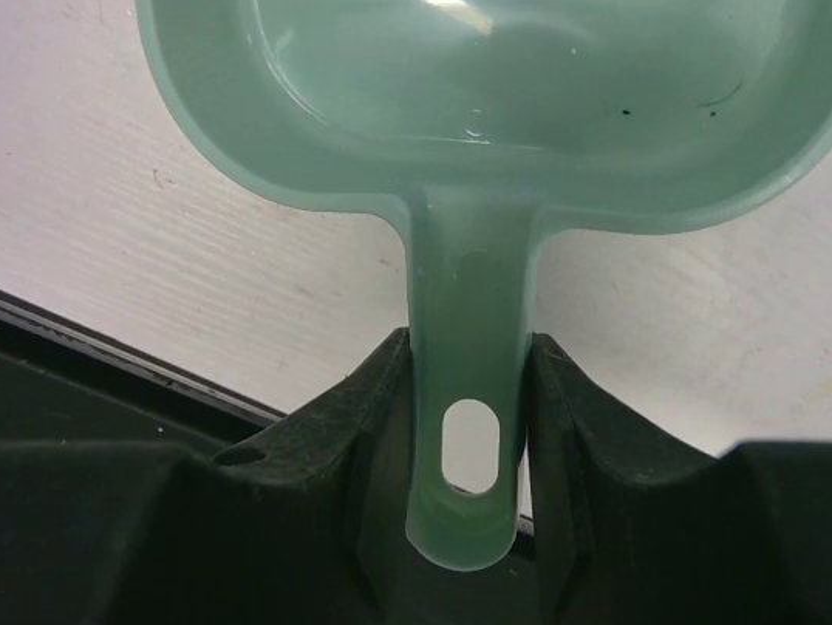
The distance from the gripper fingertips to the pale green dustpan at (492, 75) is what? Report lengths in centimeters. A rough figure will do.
7 cm, roughly.
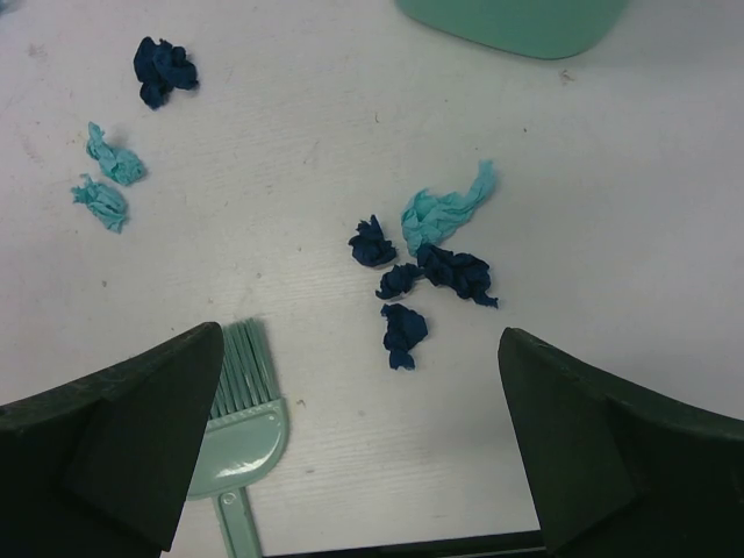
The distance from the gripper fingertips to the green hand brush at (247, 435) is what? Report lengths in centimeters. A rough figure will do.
23 cm, roughly.
